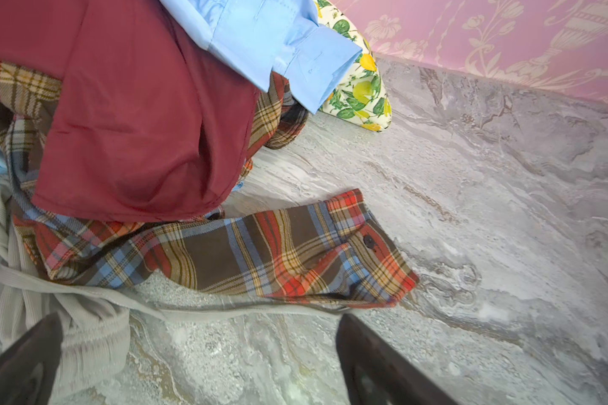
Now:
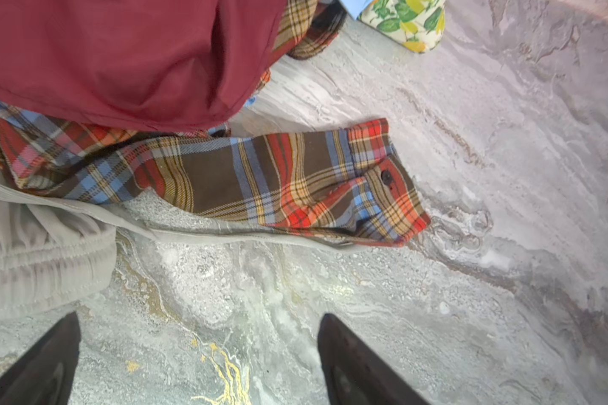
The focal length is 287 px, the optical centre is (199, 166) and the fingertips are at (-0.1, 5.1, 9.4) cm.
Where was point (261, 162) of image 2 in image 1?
[253, 238]
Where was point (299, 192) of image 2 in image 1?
[291, 263]
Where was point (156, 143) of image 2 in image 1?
[161, 230]
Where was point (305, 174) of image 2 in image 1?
[295, 245]
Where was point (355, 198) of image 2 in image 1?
[344, 263]
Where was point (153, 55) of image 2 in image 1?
[157, 165]
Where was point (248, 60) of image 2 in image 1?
[230, 157]
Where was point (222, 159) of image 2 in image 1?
[219, 238]
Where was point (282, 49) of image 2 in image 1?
[259, 143]
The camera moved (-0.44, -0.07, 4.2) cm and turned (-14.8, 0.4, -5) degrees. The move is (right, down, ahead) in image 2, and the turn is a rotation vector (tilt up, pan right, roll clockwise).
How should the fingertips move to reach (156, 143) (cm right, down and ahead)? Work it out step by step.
Match in image 1: (161, 230)
Lens distortion: small
Without the rotation = (161, 230) rotated by (14.8, -0.4, 5) degrees = (158, 151)
Parallax in y = 151 - 143 = 8 px, too small to triangulate
Depth by eye ~ 20.3 cm
Right of the camera = (x - centre x) * depth / focal length = (156 - 199) * 20.3 / 287 = -3.0 cm
Down from the camera = (y - centre y) * depth / focal length = (143 - 166) * 20.3 / 287 = -1.6 cm
From the fingertips = (right, down, depth) - fingertips = (-3.0, -1.6, 20.3) - (-0.1, 5.1, 9.4) = (-2.9, -6.7, 10.9) cm
Between the fingers? no
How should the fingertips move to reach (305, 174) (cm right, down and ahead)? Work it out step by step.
Match in image 1: (295, 245)
Lens distortion: small
Without the rotation = (295, 245) rotated by (14.8, -0.4, 5) degrees = (285, 177)
Parallax in x = 285 - 305 = -20 px
Pixels from centre = 285 - 199 = 86 px
Depth = (focal length * move right - pixels from centre * move ahead) / parallax = (287 * (-0.44) - 86 * 4.2) / (-20) = (-126.28 - 361.2) / (-20) = -487.48 / (-20) = 24.4 cm
Right of the camera = (x - centre x) * depth / focal length = (305 - 199) * 24.4 / 287 = 9.0 cm
Down from the camera = (y - centre y) * depth / focal length = (174 - 166) * 24.4 / 287 = 0.7 cm
From the fingertips = (right, down, depth) - fingertips = (9.0, 0.7, 24.4) - (-0.1, 5.1, 9.4) = (9.1, -4.4, 15.0) cm
Between the fingers? no
